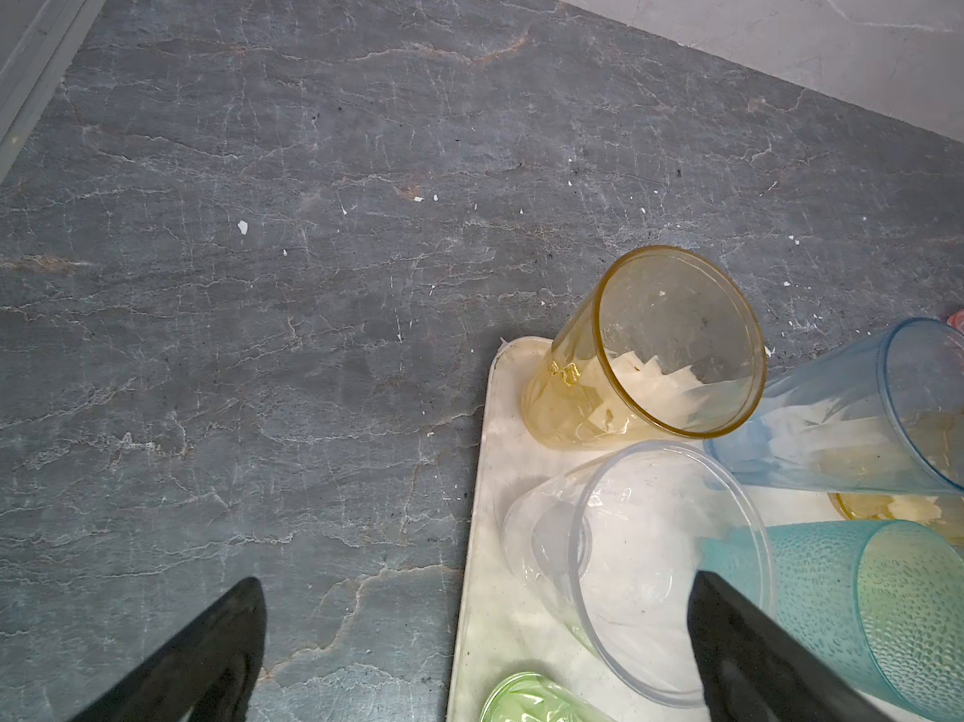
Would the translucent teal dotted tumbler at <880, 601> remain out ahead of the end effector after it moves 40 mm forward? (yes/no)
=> yes
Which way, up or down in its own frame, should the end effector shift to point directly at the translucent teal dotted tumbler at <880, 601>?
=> down
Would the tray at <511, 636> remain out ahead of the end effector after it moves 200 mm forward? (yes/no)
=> no
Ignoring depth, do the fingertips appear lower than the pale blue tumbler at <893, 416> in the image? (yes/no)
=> yes
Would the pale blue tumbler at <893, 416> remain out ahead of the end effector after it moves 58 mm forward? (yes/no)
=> yes
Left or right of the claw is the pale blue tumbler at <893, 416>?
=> right
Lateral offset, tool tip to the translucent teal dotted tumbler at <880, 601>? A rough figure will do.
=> 7 in to the right
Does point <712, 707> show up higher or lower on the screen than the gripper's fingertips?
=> lower
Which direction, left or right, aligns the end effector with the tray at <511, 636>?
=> right
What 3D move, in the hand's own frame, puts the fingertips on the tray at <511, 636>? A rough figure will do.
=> 1 in to the right, 7 in down, 4 in forward
